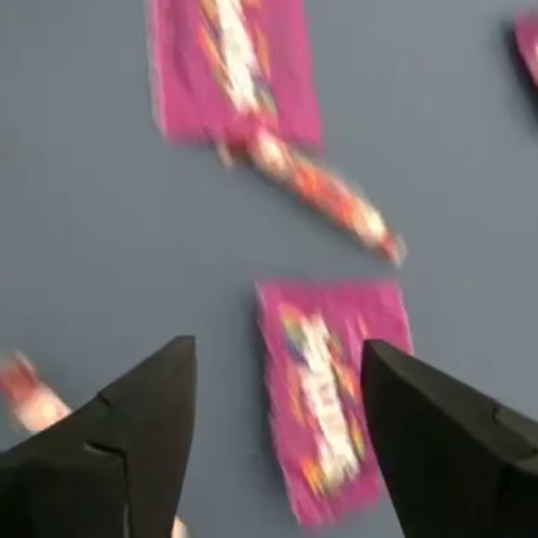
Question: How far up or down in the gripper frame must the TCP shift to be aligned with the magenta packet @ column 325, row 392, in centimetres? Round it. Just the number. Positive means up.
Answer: -5

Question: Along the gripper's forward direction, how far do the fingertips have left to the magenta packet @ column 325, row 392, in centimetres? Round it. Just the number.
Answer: 6

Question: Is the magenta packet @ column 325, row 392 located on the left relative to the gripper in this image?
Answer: no

